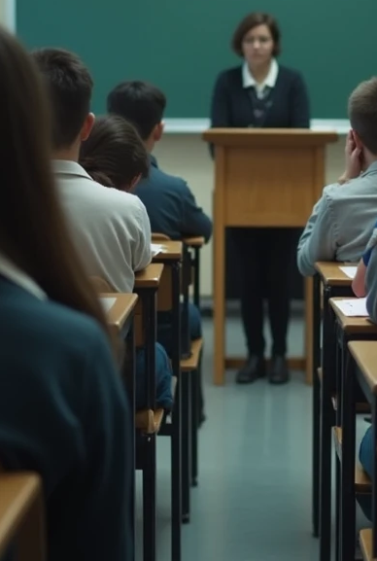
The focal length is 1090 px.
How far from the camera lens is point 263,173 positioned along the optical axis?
493 centimetres

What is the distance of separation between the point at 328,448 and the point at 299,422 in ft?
5.33

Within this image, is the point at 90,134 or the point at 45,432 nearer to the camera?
the point at 45,432

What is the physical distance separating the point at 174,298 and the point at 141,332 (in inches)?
9.8

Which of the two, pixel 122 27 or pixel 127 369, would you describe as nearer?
pixel 127 369

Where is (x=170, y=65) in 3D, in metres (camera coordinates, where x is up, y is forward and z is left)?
(1.27, 6.38, 0.11)

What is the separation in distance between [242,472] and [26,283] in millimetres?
2753

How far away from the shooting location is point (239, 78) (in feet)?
18.0

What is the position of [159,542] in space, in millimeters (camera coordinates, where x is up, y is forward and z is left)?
(-760, 3217, 82)

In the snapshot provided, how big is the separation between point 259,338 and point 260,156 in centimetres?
88

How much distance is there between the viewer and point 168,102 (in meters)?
6.39

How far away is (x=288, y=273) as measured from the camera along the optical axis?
17.0 feet

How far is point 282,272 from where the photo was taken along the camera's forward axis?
204 inches

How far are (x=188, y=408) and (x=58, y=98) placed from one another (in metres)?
1.56

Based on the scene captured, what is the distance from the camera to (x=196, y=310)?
12.4 ft

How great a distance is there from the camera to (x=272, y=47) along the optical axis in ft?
17.5

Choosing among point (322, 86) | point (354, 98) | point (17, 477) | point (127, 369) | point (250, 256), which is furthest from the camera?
point (322, 86)

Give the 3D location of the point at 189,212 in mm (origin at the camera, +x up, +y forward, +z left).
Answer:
(241, 3843, -5)

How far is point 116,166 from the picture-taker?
9.91 ft

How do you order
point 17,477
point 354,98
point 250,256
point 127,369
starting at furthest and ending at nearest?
point 250,256 → point 354,98 → point 127,369 → point 17,477

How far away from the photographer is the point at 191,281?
456 centimetres

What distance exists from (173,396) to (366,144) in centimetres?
87

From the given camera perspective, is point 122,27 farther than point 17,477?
Yes
